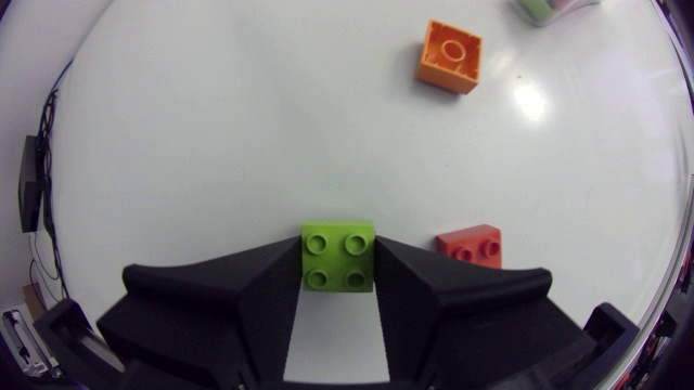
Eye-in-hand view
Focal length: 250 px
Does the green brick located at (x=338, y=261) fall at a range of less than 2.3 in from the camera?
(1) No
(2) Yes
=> 1
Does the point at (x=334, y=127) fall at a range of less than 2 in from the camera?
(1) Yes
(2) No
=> 2
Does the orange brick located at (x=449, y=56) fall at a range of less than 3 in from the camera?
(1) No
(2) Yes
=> 1
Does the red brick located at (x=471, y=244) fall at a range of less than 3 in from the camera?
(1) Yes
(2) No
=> 2
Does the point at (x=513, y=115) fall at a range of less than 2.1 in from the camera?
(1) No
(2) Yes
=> 1
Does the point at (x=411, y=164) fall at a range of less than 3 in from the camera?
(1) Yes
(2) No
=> 2
